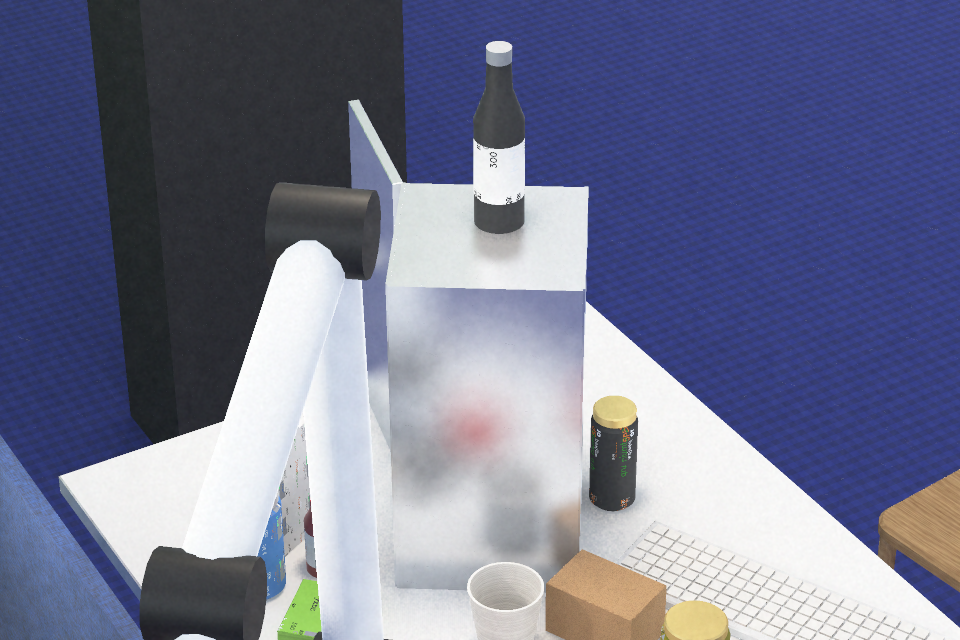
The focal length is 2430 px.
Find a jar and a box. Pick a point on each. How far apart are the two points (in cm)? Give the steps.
Jar: at (613, 453), depth ~ 308.9 cm
Box: at (603, 602), depth ~ 288.2 cm
Offset in the image plane ~ 16.7 cm
Depth offset = 308.9 - 288.2 = 20.7 cm
Total distance = sqrt(offset in the image plane**2 + depth offset**2) = sqrt(16.7**2 + 20.7**2) = 26.6 cm
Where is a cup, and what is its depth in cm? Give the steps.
Pixel: (505, 601)
Edges: (470, 600), (541, 600)
Apparent size = 541 - 470 = 71 px
True size ~ 8.3 cm
Distance = focal length * true size / apparent size = 2430 * 8.3 / 71 = 284.1 cm
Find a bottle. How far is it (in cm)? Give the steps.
Pixel: (499, 148)
Edges: (473, 137), (524, 137)
Apparent size = 524 - 473 = 51 px
True size ~ 5.9 cm
Distance = focal length * true size / apparent size = 2430 * 5.9 / 51 = 281.1 cm
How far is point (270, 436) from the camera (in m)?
2.200
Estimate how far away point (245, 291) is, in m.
4.501
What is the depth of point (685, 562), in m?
3.034
